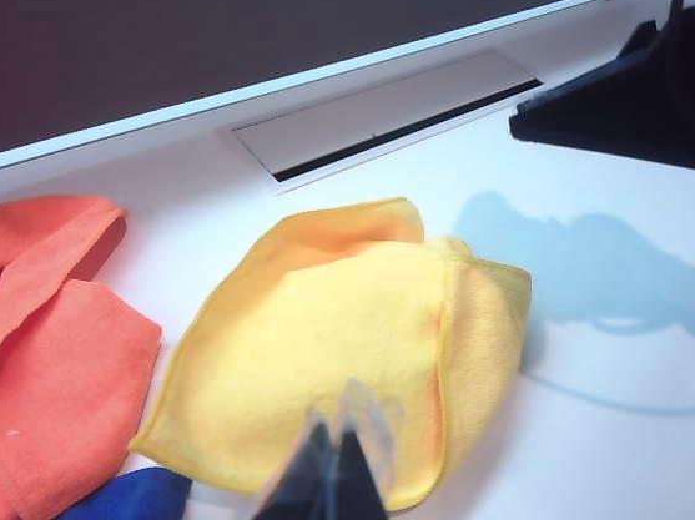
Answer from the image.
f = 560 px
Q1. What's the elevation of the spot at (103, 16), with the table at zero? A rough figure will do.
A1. 12 cm

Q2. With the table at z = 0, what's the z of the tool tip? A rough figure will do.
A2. 24 cm

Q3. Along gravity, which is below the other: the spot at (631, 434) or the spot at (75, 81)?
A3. the spot at (631, 434)

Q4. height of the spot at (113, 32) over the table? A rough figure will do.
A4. 10 cm

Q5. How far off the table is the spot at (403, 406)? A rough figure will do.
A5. 5 cm

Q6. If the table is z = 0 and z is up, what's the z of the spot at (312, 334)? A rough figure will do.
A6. 6 cm

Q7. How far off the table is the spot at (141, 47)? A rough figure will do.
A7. 9 cm

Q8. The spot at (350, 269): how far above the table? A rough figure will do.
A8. 6 cm

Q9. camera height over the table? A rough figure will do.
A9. 34 cm

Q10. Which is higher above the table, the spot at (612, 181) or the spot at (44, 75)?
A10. the spot at (44, 75)

